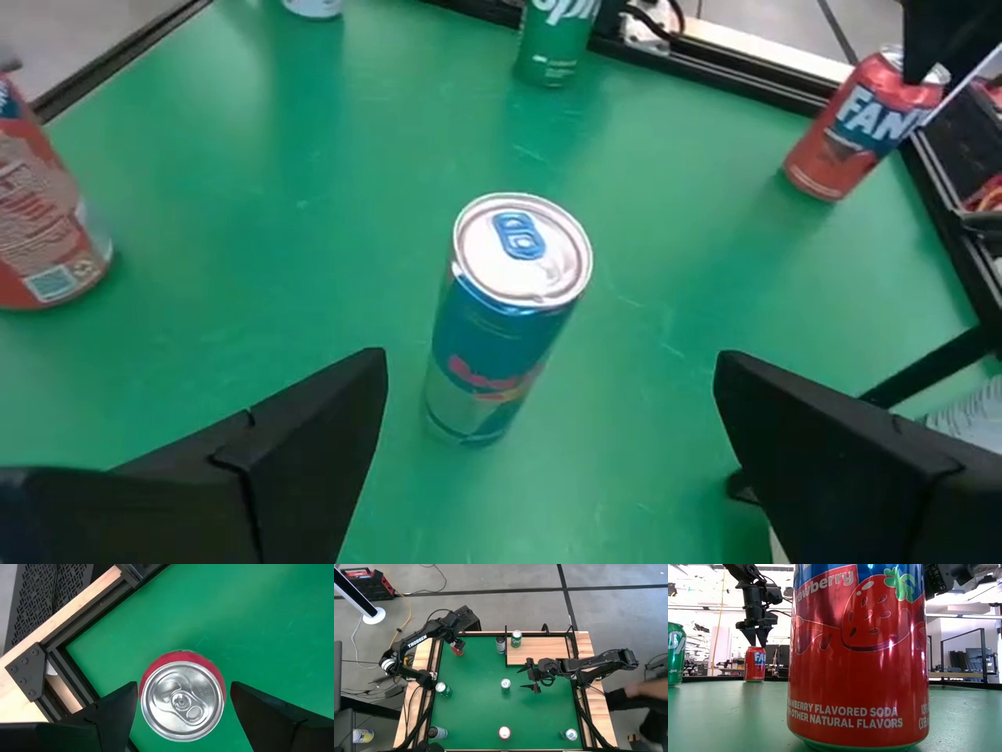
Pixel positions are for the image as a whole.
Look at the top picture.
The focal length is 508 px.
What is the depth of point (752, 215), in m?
0.44
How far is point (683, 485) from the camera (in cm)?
27.8
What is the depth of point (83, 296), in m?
0.28
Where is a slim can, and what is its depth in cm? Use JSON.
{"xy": [505, 319], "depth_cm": 17.2}
